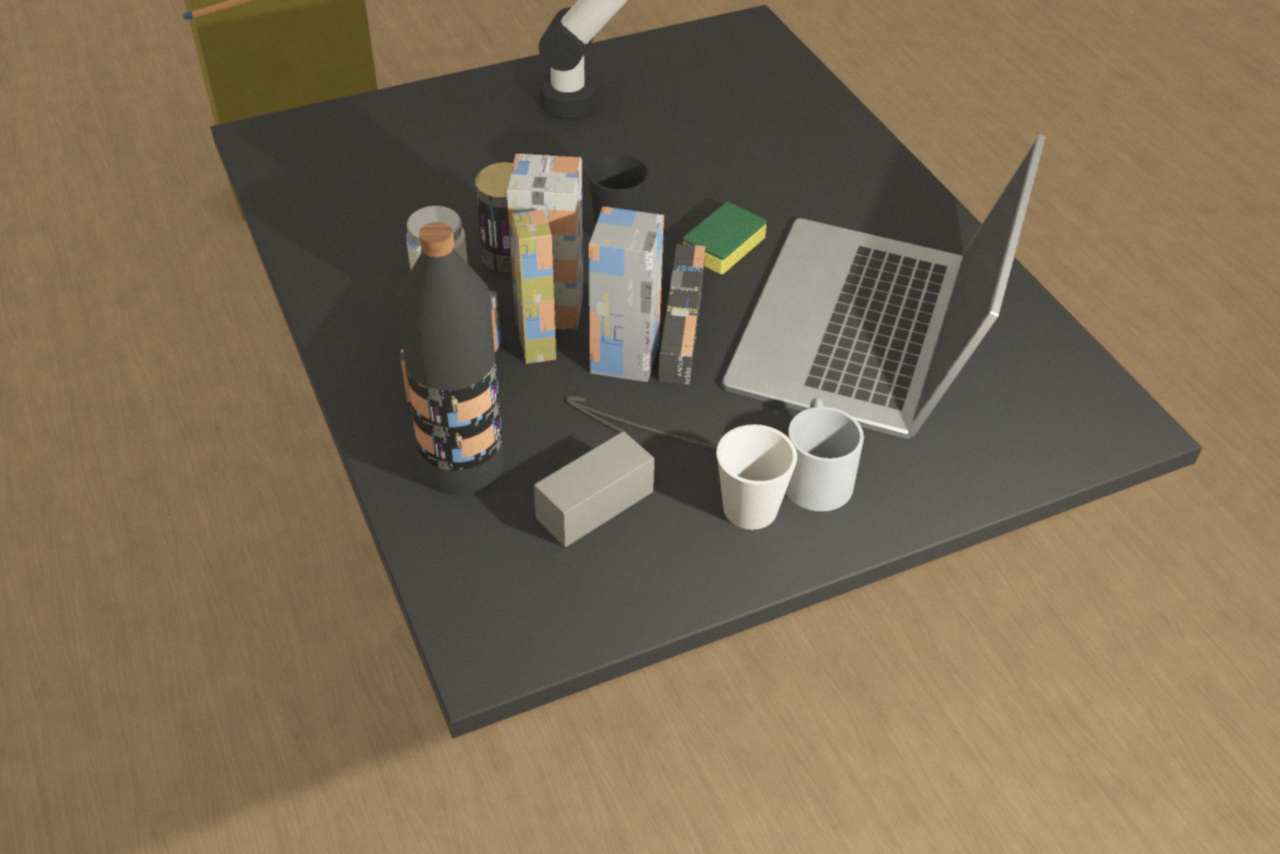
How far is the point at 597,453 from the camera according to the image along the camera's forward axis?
1.380 meters

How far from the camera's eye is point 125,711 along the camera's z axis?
83.51 inches

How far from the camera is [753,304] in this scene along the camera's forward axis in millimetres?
1623

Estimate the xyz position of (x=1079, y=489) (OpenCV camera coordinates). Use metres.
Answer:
(0.464, 0.066, 1.430)

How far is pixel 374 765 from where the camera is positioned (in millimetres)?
2065

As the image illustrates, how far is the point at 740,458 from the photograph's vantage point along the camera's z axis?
138.9 cm

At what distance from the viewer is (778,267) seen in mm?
1652

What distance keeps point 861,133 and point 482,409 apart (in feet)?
2.654

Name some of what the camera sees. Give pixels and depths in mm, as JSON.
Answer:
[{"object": "bottle", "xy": [450, 367], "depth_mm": 1274}, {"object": "mug", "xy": [825, 441], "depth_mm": 1430}]

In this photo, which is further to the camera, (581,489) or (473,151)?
(473,151)

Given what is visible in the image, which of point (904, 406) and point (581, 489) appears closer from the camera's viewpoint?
point (581, 489)

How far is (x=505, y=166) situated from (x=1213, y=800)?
142.2 cm

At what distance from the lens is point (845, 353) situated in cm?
154.8

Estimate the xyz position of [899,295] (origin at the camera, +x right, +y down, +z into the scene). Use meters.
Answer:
(0.310, -0.157, 1.621)

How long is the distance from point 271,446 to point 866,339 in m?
1.345

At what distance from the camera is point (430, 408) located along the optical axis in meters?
1.318

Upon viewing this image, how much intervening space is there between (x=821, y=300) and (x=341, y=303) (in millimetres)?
571

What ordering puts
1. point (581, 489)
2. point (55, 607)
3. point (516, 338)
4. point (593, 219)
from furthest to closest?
point (55, 607)
point (593, 219)
point (516, 338)
point (581, 489)
